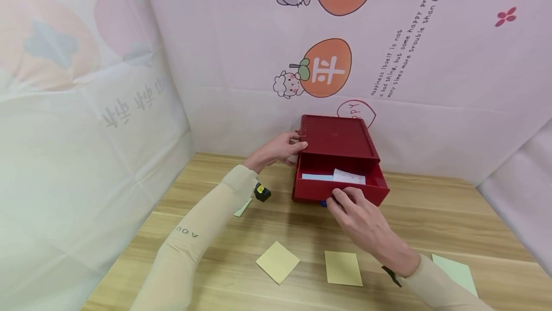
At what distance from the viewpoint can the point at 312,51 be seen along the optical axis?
1.630 ft

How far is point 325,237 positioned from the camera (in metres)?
0.538

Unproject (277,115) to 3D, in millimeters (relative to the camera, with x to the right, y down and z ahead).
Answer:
(22, -139, 642)

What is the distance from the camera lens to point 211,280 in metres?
0.456

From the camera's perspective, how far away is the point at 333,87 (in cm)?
55.5

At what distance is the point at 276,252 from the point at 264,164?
258mm

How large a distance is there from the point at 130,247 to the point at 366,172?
62.2cm

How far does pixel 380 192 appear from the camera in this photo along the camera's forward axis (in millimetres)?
412

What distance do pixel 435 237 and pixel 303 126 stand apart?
0.472 metres

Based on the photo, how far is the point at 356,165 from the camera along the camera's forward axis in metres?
0.496

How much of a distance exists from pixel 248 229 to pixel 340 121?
17.04 inches

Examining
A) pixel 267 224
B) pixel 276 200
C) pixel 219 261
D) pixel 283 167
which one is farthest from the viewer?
pixel 283 167

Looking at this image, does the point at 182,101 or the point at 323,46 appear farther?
the point at 182,101

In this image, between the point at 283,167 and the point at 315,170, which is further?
the point at 283,167

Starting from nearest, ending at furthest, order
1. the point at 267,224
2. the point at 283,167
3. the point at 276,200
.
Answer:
the point at 267,224 → the point at 276,200 → the point at 283,167

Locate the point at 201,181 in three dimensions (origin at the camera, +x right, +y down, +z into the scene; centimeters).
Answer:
(-23.4, 9.7, 69.1)

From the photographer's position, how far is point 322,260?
19.48 inches

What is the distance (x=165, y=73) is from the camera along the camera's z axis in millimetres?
577

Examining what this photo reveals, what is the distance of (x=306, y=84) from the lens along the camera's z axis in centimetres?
56.0

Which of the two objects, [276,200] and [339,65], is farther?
[276,200]

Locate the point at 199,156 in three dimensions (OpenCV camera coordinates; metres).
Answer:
(-0.275, 0.005, 0.798)

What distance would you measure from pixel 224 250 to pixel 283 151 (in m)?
0.314

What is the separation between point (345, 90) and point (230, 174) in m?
0.402
